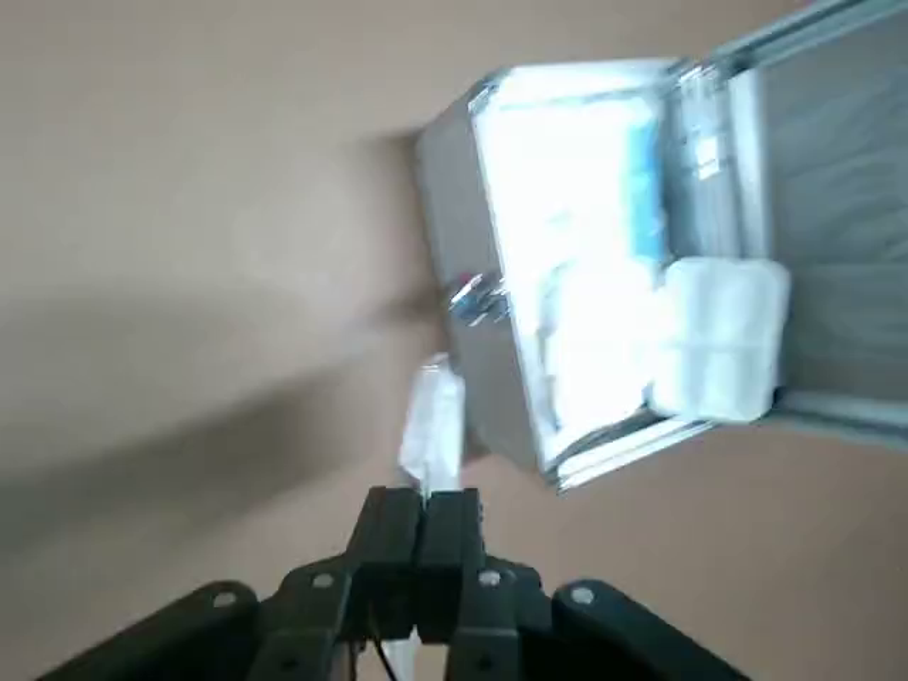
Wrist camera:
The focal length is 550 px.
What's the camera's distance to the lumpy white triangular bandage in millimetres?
385 mm
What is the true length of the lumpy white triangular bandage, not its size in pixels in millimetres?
111 mm
